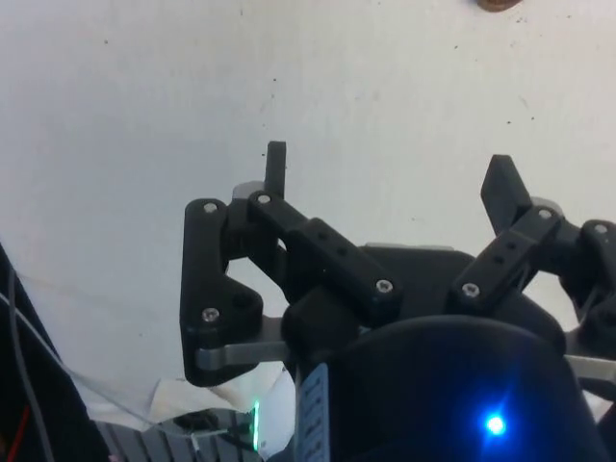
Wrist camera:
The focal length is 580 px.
distance from camera to the surface at (101, 370), in centimeters? No need to be exact. Just the number.
Answer: 83
distance from camera to the surface at (559, 138), in centimeters? No need to be exact. Just the number.
Answer: 55
distance from camera to the surface at (575, 82), in centimeters? No need to be exact. Just the number.
Answer: 51
